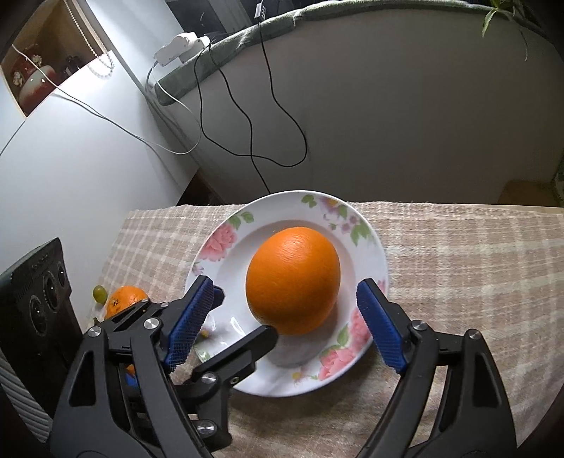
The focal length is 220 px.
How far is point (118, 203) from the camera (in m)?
0.434
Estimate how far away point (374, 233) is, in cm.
15.1
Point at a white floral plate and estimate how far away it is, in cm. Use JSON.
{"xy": [300, 364], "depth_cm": 12.9}
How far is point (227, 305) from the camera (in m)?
0.190
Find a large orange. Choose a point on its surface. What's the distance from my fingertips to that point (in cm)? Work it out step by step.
Where the fingertips would meet: at (285, 282), depth ≈ 12.9 cm
Large orange: at (294, 271), depth ≈ 12.3 cm
Forward = object depth - fingertip depth = 12.3 - 12.9 = -0.6 cm
Right of the fingertips ≈ 0.5 cm
Down from the fingertips ≈ -0.9 cm
Total distance = √(forward² + right² + down²) = √((-0.6)² + 0.5² + (-0.9)²) = 1.2 cm
